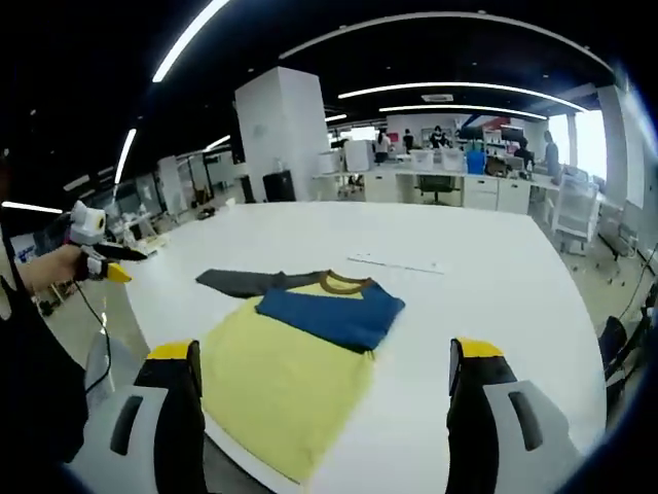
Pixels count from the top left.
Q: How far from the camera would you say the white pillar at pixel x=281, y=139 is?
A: 2.811 m
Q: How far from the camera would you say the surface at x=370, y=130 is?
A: 4.597 m
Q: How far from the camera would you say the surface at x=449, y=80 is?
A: 3.006 m
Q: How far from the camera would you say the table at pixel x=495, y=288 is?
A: 0.394 m
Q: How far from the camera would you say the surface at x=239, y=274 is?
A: 0.662 m
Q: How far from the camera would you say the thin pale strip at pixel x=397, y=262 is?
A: 0.585 m
